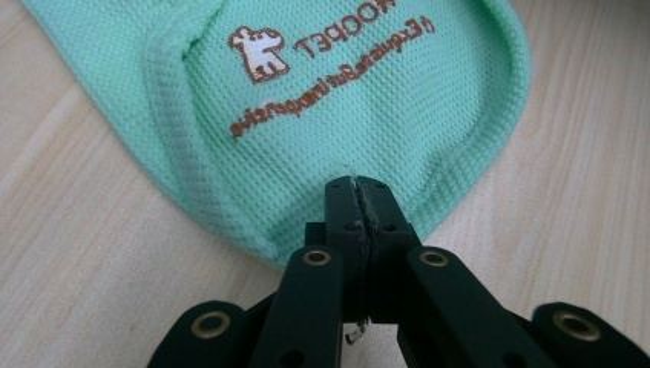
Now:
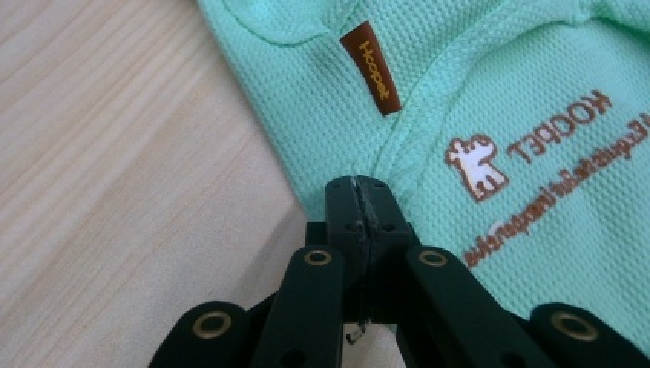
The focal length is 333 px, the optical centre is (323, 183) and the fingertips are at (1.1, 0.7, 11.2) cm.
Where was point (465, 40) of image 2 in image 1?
out of view
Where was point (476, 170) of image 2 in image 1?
[258, 56]
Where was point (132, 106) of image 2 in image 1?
out of view
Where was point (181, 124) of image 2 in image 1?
out of view
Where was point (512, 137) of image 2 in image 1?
[302, 34]
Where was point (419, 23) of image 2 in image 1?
out of view
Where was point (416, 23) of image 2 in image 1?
out of view
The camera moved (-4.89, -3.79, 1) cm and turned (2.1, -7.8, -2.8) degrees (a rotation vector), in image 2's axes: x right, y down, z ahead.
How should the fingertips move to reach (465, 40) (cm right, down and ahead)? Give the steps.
Same point in image 1: out of view, so can't triangulate
Depth ≈ 11.0 cm
Right of the camera = (x − centre x) × depth / focal length = (465 − 323) × 11.0 / 333 = 4.7 cm
Down from the camera = (y − centre y) × depth / focal length = (40 − 183) × 11.0 / 333 = -4.7 cm
From the fingertips = (right, down, depth) − fingertips = (4.7, -4.7, 11.0) − (1.1, 0.7, 11.2) = (3.6, -5.4, -0.2) cm
Between the fingers? no
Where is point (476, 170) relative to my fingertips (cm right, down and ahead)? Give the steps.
Same point in image 1: (258, 56)
Lens distortion: small
Without the rotation = (258, 56) rotated by (-2.1, 7.8, 2.8) degrees = (310, 70)
Parallax in x = 310 − 476 = -166 px
Pixels from centre = 310 − 323 = -13 px
Depth = (focal length × move right − pixels from centre × move ahead) / parallax = (333 × (-4.89) − (-13) × 1) / (-166) = (-1628.37 − (-13)) / (-166) = -1615.37 / (-166) = 9.7 cm
Right of the camera = (x − centre x) × depth / focal length = (476 − 323) × 9.7 / 333 = 4.5 cm
Down from the camera = (y − centre y) × depth / focal length = (170 − 183) × 9.7 / 333 = -0.4 cm
From the fingertips = (right, down, depth) − fingertips = (4.5, -0.4, 9.7) − (1.1, 0.7, 11.2) = (3.4, -1.1, -1.5) cm
Between the fingers? maybe
